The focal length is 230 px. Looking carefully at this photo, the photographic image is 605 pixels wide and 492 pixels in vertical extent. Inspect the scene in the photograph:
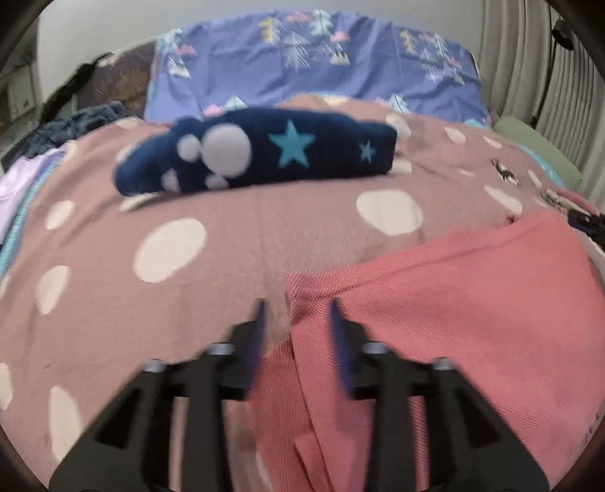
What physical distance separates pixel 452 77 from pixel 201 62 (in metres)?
1.055

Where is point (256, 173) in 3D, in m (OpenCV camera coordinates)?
(-0.050, -0.086, 0.264)

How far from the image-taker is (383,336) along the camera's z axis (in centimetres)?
11.0

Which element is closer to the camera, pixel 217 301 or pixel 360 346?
pixel 360 346

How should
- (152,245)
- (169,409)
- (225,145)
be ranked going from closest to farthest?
(169,409) → (152,245) → (225,145)

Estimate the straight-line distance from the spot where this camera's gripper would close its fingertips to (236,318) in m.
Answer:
0.039

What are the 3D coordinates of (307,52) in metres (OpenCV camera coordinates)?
(0.030, -0.697, 0.621)

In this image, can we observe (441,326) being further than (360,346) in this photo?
Yes

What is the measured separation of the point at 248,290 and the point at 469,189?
0.283 metres

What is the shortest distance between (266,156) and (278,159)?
0.045ft

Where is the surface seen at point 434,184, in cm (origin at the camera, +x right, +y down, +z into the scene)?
(16.4, -7.4, 24.1)

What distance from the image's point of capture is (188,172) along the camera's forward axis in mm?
247

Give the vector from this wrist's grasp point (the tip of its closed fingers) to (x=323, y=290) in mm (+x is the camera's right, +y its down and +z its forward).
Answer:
(14, -9, 2)

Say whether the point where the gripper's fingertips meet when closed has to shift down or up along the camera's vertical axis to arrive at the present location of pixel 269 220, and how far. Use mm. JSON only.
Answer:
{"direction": "up", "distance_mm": 56}

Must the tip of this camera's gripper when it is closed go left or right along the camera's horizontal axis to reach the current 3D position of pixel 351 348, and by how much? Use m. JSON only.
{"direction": "right", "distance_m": 0.020}

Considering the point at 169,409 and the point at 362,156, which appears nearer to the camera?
the point at 169,409

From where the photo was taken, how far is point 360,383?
0.210ft

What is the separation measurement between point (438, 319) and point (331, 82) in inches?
33.19

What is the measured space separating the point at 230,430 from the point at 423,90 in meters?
1.093

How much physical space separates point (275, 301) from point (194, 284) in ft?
0.195

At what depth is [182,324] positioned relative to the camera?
0.128 m

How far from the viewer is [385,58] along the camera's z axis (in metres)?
0.648

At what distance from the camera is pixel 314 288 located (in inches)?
5.24

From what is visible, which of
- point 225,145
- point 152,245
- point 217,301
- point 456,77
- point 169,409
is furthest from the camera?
point 456,77

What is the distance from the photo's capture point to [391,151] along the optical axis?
278 mm

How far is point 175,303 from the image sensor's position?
0.138m

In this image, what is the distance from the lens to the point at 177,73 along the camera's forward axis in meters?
0.578
